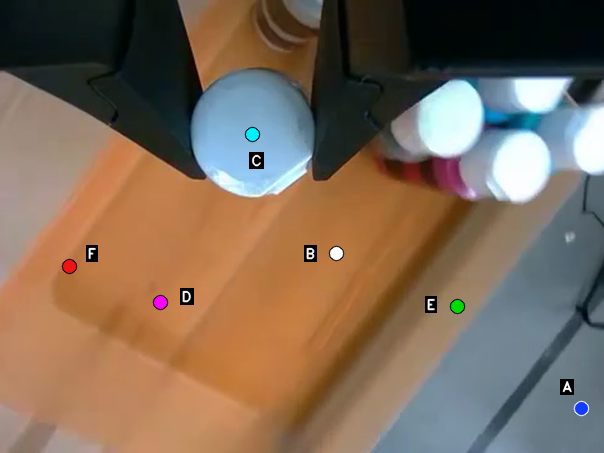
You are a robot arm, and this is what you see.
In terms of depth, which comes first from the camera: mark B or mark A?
mark B

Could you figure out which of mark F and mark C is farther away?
mark F

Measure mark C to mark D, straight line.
roughly 6.8 in

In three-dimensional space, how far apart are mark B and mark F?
roughly 5.9 in

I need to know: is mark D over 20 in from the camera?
no

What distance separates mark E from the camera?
roughly 8.7 in

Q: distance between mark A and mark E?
roughly 74.2 in

